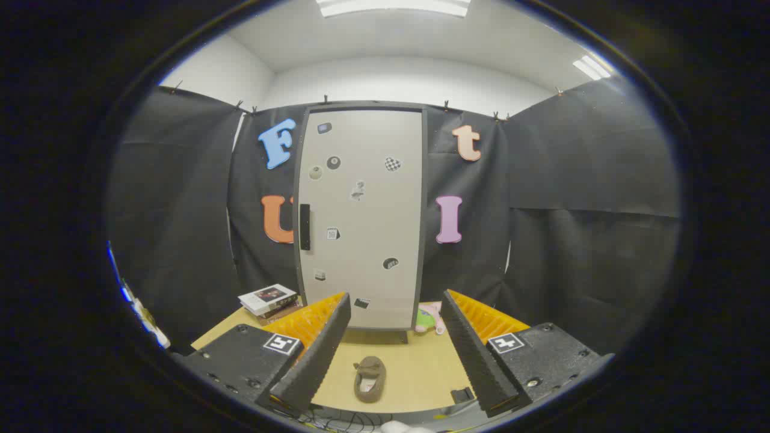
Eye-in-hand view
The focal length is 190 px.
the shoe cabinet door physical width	373mm
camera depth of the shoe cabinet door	555mm
